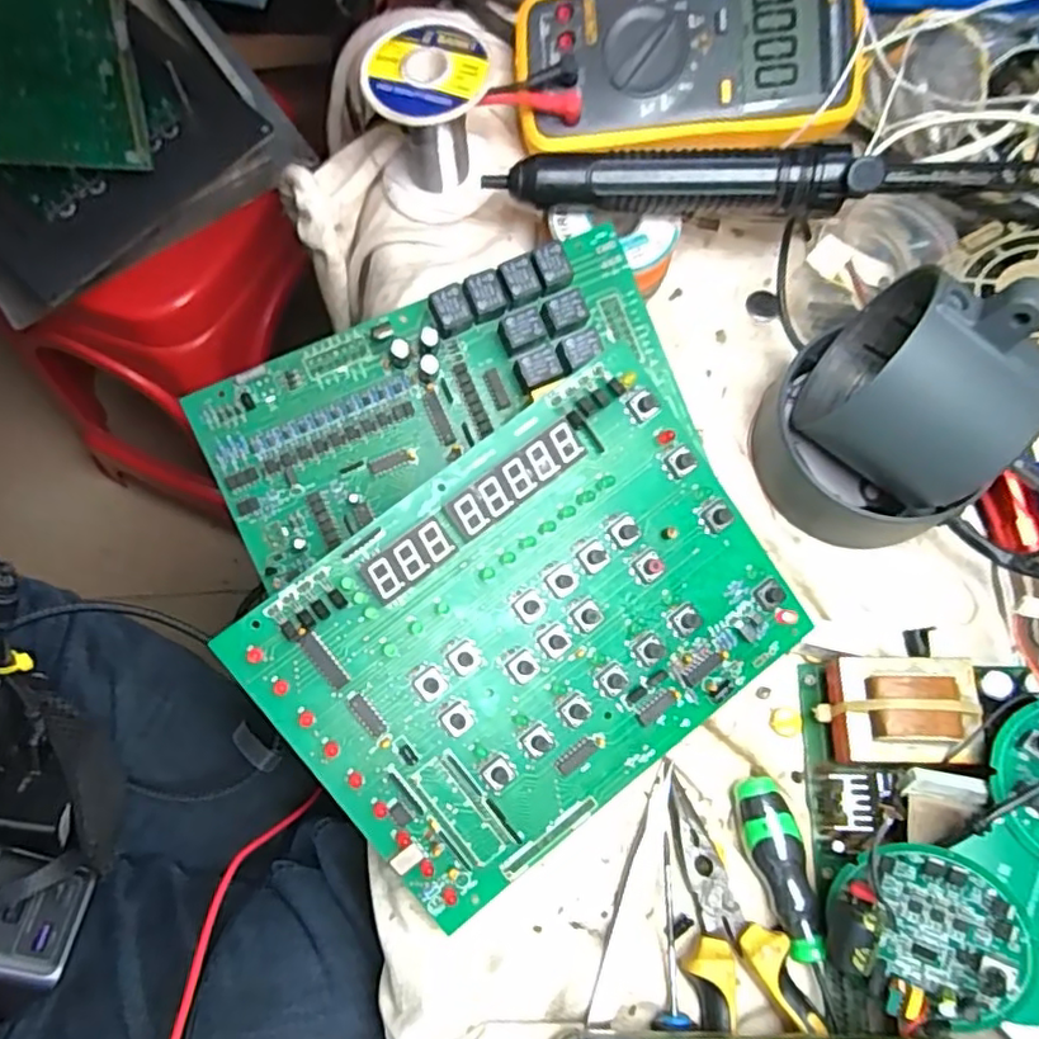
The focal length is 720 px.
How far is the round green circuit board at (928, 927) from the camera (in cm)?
28.3
